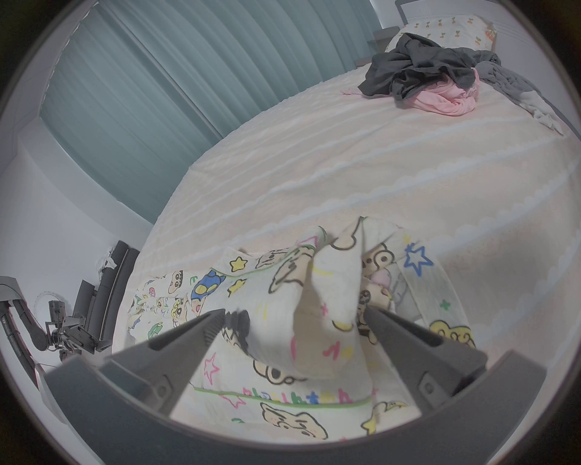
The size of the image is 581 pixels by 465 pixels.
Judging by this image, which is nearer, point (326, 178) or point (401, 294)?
point (401, 294)

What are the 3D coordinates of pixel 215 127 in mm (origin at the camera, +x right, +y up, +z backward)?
(-648, 916, -1122)

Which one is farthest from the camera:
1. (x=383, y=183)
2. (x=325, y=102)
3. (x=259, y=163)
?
(x=325, y=102)

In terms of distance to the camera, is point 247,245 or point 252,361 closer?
point 252,361

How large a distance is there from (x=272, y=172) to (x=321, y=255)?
0.248 meters

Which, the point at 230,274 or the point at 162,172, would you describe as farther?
the point at 162,172

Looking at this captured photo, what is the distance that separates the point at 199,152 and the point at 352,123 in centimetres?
151.1

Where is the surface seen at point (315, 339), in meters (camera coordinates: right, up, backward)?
(0.014, -0.058, -0.074)

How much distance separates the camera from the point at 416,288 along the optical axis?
0.094 meters

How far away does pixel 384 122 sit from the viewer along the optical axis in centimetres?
21.8

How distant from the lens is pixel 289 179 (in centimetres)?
25.1

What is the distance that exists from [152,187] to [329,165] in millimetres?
2121

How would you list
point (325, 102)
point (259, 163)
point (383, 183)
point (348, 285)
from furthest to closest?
point (325, 102), point (259, 163), point (383, 183), point (348, 285)

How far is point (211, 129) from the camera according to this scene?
112.1cm

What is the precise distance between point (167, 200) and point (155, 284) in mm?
1913

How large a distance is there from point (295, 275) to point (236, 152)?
59.2 cm

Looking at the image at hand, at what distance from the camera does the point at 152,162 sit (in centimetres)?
121.4

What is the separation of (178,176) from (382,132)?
1.872 metres

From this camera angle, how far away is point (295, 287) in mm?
79

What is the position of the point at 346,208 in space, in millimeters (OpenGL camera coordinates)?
(62, 27, -164)

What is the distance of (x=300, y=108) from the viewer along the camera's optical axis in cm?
49.4

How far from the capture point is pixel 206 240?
11.14 inches

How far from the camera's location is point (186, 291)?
0.207 metres
